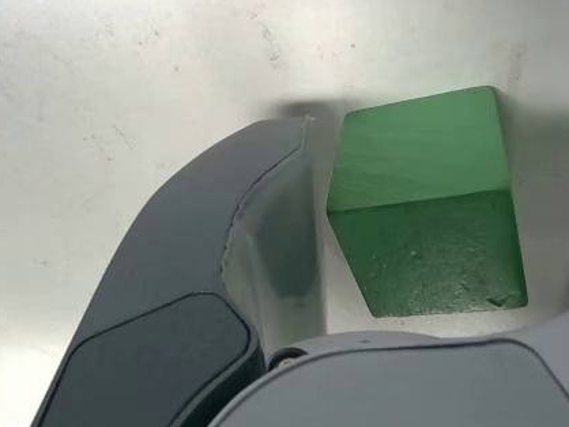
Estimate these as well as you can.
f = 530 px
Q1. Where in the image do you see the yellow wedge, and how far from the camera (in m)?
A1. not in this picture

